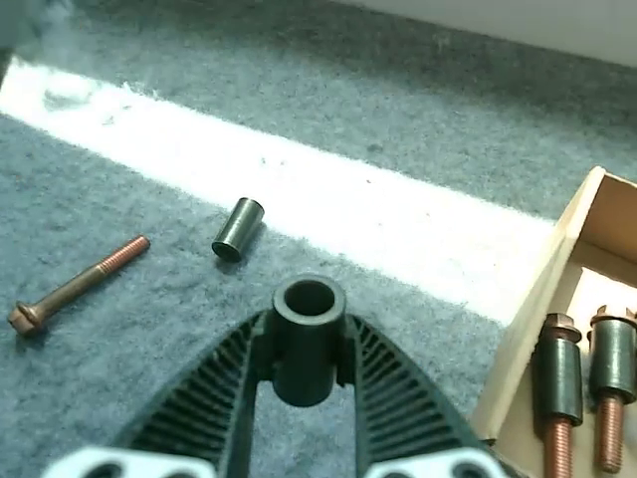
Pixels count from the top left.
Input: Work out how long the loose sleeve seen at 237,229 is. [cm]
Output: Roughly 3.7cm at its longest.
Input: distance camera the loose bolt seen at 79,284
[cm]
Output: It's roughly 23.2cm from the lens.
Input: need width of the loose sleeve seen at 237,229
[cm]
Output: My estimate is 1.6cm.
